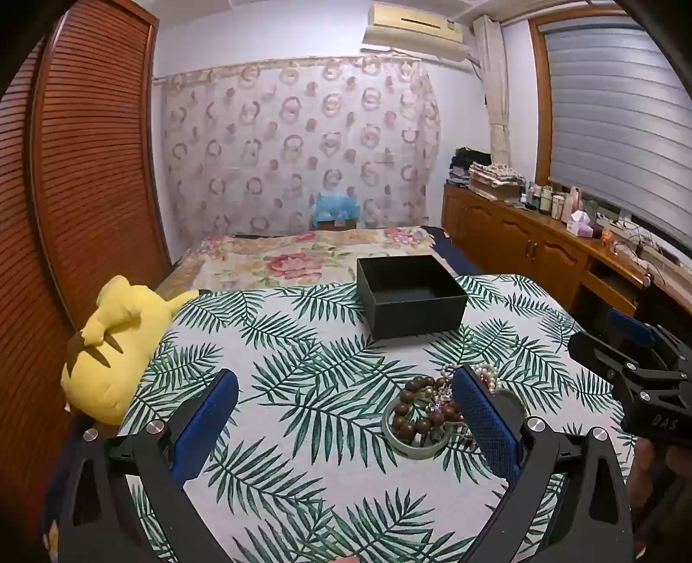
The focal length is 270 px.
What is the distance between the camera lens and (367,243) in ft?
4.617

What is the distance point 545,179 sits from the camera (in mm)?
1431

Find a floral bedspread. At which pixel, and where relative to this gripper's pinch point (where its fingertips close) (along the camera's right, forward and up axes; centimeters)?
[303, 255], offset (-20.9, 116.8, 23.1)

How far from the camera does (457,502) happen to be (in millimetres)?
159

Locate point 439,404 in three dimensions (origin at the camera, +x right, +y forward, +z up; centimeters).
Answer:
(8.9, 22.7, -10.4)

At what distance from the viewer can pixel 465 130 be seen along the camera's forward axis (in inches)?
73.76

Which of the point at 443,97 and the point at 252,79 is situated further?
the point at 443,97

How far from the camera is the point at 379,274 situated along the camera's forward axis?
0.425 m

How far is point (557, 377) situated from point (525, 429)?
12.06 inches

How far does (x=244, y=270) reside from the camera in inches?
45.68

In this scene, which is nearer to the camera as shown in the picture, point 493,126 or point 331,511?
point 331,511

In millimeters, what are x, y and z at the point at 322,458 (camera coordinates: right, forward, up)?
(-20, 205, -145)

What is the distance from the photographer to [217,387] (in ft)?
0.290

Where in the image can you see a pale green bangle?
(410, 441)

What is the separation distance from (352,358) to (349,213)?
191.6 centimetres

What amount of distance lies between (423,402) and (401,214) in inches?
84.91

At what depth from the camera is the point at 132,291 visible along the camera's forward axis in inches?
20.13

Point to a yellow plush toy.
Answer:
(113,346)

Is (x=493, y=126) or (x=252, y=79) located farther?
(x=493, y=126)

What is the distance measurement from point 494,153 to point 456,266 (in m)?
1.344
